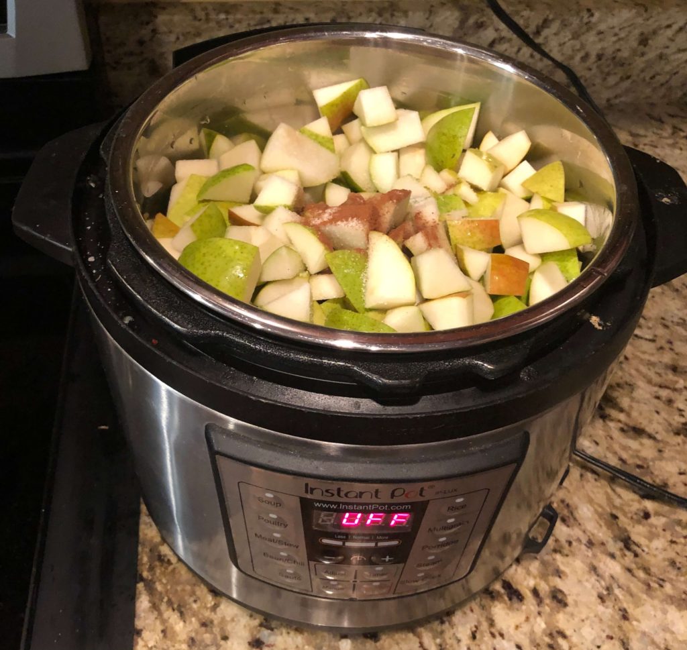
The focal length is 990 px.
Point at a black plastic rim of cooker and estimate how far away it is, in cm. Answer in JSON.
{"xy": [335, 373], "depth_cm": 40.7}
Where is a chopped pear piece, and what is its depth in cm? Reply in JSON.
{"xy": [225, 264], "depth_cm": 45.9}
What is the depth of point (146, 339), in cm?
42.6
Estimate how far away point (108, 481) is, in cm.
59.3
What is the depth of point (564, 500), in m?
0.60
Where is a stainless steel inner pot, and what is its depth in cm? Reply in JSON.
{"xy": [410, 82], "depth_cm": 57.9}
